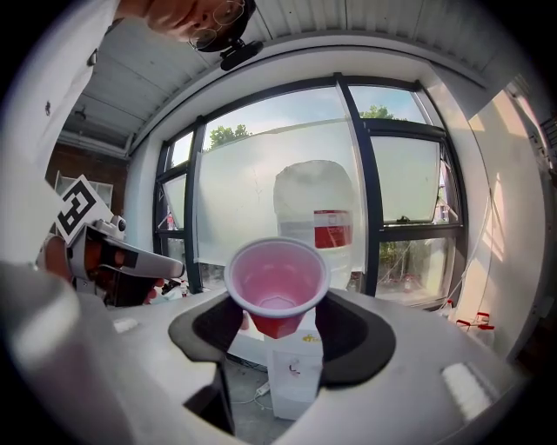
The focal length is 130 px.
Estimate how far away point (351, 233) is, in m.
0.356
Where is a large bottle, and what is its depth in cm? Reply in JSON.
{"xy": [314, 198], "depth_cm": 33.4}
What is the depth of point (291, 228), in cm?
35.5
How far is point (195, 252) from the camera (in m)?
1.298
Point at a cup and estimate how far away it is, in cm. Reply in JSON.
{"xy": [277, 278], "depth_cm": 10.7}
